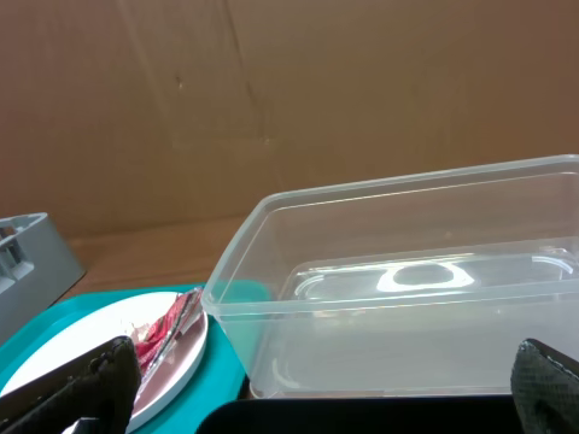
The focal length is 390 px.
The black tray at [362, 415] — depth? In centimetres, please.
Its depth is about 24.2 centimetres.
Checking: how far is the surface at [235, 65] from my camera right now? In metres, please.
0.566 metres.
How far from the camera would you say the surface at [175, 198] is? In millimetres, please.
Approximately 686 millimetres.
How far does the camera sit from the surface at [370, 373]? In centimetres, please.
Its depth is about 29.1 centimetres.
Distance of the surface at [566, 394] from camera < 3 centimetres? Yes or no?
no
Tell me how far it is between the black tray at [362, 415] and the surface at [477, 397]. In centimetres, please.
It comes to 7.0 centimetres.
